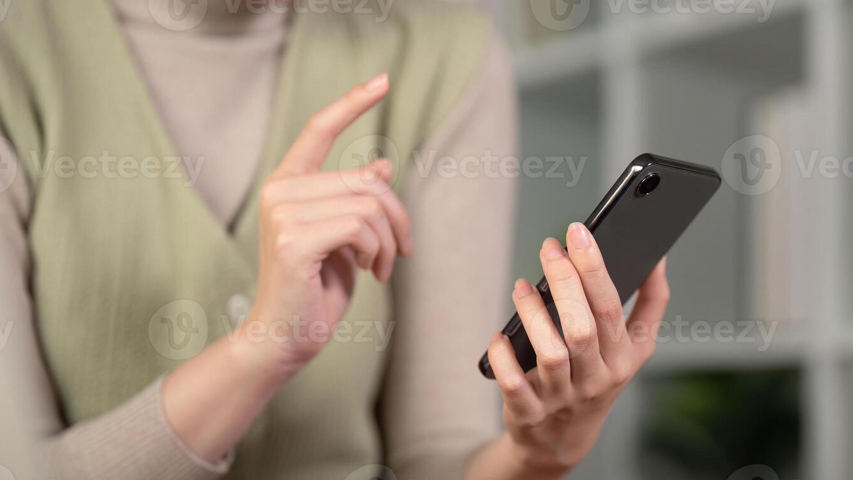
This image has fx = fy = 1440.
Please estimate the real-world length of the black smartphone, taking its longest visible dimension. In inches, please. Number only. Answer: 5.9
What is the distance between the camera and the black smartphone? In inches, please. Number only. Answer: 28.7
